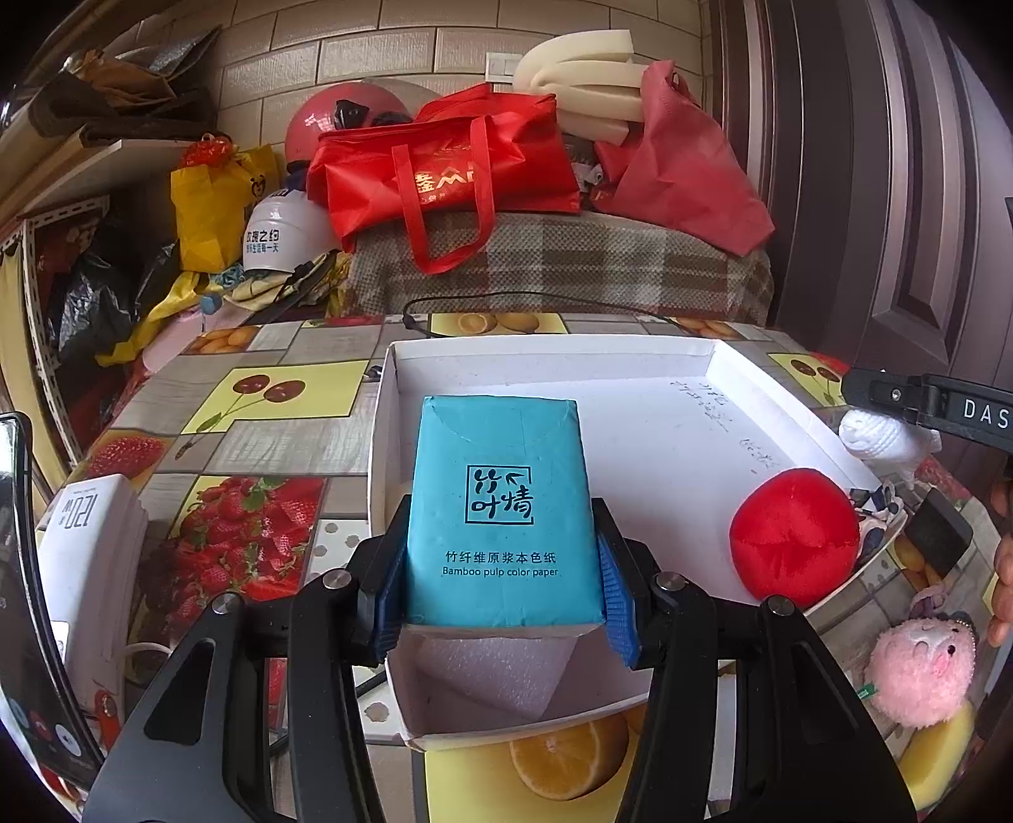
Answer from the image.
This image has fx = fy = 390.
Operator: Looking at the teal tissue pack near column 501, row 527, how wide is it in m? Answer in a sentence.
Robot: I'd estimate 0.046 m.
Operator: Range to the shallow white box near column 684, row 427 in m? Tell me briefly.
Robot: 0.272 m.
